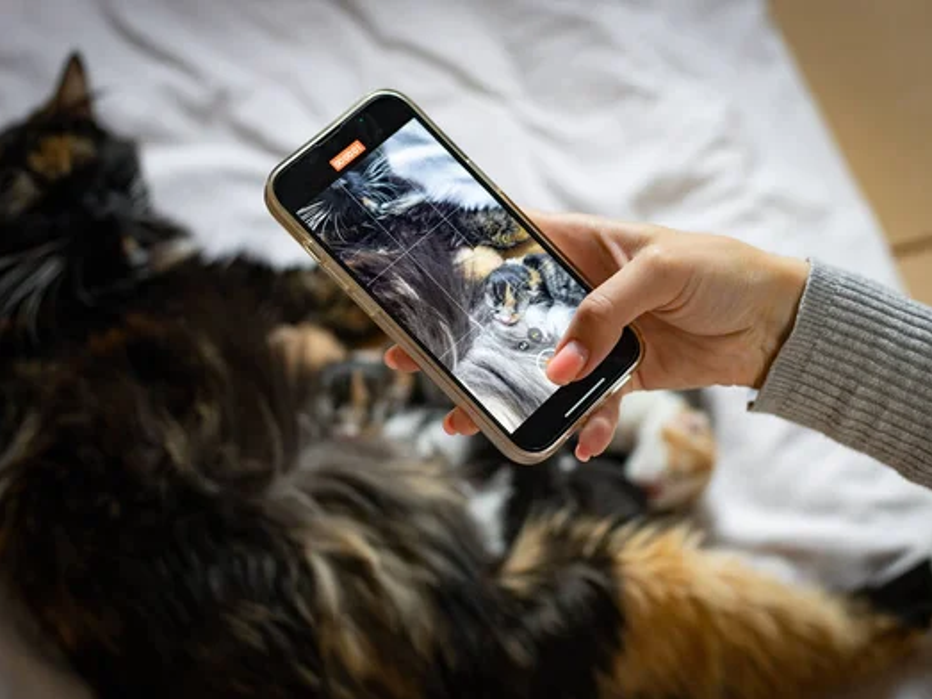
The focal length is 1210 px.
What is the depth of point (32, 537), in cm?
50.5
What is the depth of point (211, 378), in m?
0.547
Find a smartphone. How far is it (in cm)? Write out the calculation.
Pixel: (444, 268)
Opposite edges: (319, 132), (583, 421)
Apparent span = sqrt((583 - 319)^2 + (421 - 132)^2) = 391 px
Actual span: about 14.0 cm
Depth = focal length * actual span / apparent span = 1210 * 14.0 / 391 = 43.3 cm
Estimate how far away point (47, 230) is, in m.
0.568
